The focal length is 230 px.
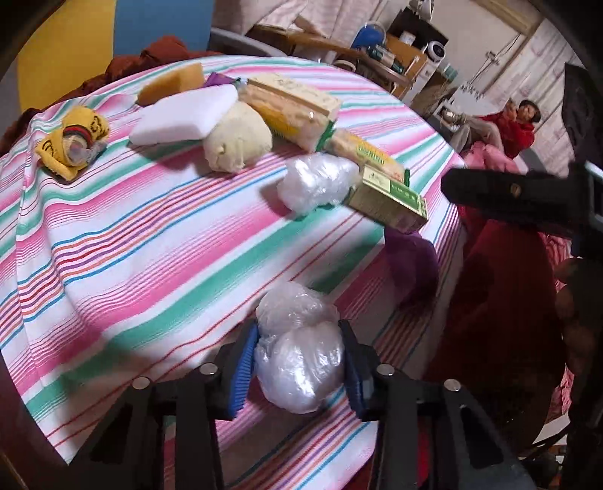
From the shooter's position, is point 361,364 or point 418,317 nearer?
point 361,364

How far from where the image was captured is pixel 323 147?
0.725 feet

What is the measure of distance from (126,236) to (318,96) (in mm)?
220

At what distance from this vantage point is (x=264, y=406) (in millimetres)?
107

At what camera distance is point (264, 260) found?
14.8cm

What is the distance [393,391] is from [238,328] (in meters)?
0.09

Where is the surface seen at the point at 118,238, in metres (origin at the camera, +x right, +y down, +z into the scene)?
(-0.119, -0.017, 0.121)

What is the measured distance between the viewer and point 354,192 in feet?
0.60

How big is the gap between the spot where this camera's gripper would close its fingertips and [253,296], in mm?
30

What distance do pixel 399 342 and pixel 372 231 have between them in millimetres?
94

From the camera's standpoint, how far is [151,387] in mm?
63

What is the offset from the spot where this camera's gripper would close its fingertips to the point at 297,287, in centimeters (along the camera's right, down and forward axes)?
(0.1, -2.2, -0.7)

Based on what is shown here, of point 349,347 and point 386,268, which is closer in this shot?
point 349,347

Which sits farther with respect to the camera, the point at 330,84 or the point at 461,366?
the point at 330,84

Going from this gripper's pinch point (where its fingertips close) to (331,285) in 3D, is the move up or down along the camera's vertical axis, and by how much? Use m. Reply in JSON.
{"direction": "up", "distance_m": 0.020}

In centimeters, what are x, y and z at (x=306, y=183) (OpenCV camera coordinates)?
(0.7, -5.4, 15.3)

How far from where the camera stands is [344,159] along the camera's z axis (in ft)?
0.56

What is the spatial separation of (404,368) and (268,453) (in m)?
0.11

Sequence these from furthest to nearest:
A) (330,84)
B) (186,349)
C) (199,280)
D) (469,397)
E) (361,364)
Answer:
(330,84), (199,280), (186,349), (361,364), (469,397)

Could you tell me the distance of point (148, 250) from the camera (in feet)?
0.41

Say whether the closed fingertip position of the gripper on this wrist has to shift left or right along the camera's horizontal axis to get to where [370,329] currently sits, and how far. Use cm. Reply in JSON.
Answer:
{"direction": "right", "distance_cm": 5.0}

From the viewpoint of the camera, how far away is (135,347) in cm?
9.5

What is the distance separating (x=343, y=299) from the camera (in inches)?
5.96

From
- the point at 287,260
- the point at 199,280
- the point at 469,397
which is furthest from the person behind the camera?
the point at 287,260

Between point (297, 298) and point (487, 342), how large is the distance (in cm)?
12.5

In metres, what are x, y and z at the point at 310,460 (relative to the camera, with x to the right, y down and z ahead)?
(0.008, 0.112, 0.097)

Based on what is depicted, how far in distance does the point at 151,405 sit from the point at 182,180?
0.16m
